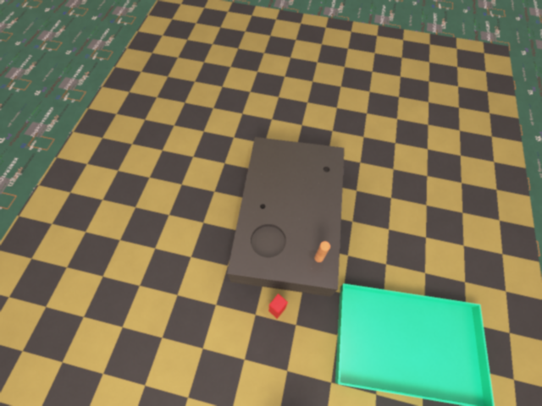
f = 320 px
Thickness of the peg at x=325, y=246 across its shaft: 10 mm
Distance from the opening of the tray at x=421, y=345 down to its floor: 15 mm
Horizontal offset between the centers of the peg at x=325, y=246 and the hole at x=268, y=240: 61 mm
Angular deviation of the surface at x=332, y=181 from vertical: 90°
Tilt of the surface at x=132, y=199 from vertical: 90°
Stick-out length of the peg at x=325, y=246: 43 mm
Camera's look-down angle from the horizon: 64°
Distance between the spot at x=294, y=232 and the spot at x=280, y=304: 86 mm
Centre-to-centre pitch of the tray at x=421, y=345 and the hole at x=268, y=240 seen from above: 193 mm
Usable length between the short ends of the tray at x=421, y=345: 156 mm
